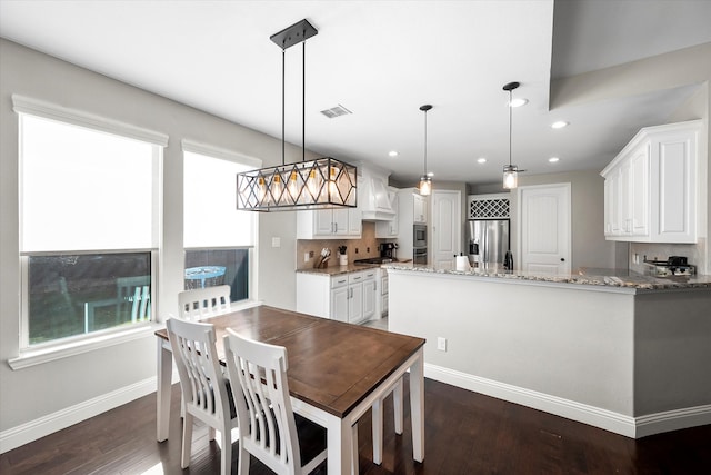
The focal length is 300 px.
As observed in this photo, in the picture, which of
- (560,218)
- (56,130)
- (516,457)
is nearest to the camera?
(516,457)

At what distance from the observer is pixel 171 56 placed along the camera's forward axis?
204cm

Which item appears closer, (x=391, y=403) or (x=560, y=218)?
(x=391, y=403)

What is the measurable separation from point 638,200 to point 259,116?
12.2 ft

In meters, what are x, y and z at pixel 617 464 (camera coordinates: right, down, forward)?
(1.56, 1.35, 1.77)

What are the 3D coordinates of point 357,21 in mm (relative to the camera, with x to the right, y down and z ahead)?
(9, -1220, 1679)

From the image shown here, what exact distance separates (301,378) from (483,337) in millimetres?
1859

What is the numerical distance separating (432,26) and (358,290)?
11.2ft

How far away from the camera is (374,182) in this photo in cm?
500

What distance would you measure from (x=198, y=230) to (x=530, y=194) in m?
5.80

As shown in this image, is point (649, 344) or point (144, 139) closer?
point (649, 344)

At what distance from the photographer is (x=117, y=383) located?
2355 millimetres

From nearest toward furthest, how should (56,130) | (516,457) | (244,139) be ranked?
(516,457), (56,130), (244,139)

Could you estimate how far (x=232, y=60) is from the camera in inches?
81.9

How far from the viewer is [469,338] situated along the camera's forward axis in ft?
8.67

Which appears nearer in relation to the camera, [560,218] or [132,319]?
[132,319]

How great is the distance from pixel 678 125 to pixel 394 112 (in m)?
2.23

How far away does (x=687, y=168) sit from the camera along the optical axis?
2307 mm

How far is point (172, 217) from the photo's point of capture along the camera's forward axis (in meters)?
2.71

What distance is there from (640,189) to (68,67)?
4731 millimetres

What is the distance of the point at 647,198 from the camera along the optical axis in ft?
8.22

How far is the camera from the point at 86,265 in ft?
7.43

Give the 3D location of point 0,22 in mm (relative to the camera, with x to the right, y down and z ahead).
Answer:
(-2065, -1247, 1726)
